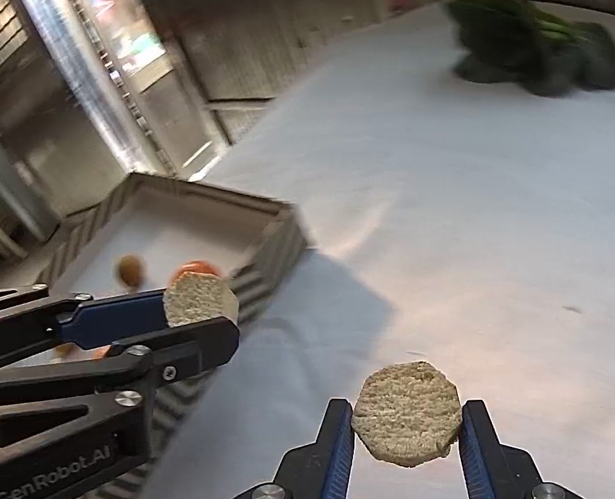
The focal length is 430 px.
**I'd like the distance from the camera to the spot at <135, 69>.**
About 178.1 centimeters.

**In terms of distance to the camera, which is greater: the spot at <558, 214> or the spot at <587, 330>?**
The spot at <558, 214>.

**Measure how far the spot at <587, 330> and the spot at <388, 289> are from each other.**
About 10.9 centimeters.

